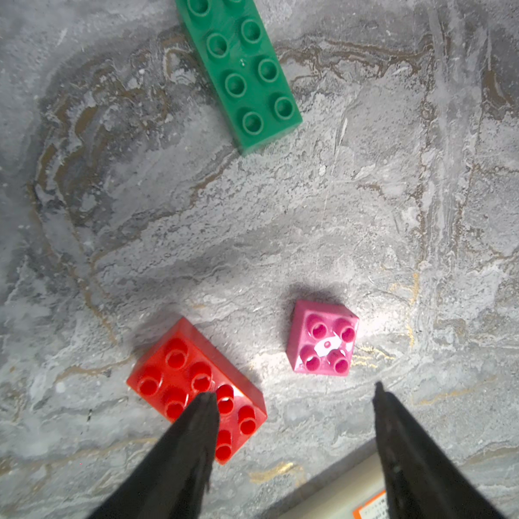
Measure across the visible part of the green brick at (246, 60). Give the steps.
True size ≈ 3.2 cm
Opposite edges: (209, 77), (273, 48)
Size in the image = sqrt((273 - 209)^2 + (77 - 48)^2) = 70 px
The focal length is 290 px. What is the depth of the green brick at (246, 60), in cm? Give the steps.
Depth = focal length * true size / size in the image = 290 * 3.2 / 70 = 13.3 cm
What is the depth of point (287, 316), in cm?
16.7
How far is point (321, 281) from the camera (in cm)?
17.0
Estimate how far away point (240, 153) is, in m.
0.15
